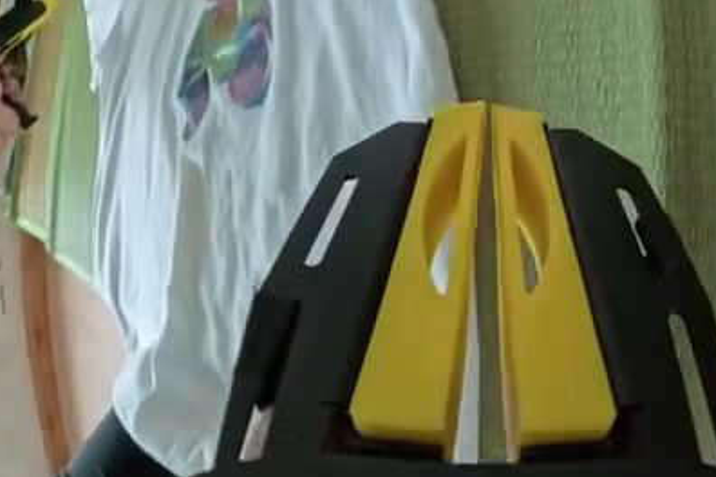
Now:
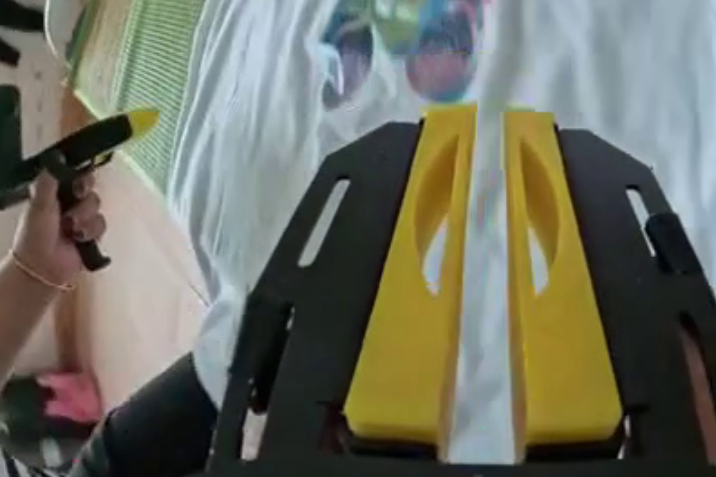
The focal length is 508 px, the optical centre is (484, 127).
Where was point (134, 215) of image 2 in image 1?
[108, 356]
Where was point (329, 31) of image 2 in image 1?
[183, 85]
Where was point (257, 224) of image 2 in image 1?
[155, 267]
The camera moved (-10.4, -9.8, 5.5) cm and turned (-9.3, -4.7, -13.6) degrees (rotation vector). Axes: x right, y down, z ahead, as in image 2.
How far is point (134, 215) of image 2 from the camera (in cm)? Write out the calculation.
Same point in image 1: (108, 356)
Lens distortion: too large to triangulate
Depth by eye ≈ 212.4 cm
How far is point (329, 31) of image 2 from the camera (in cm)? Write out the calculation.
Same point in image 1: (183, 85)
Lens distortion: too large to triangulate
Depth by eye ≈ 38.4 cm
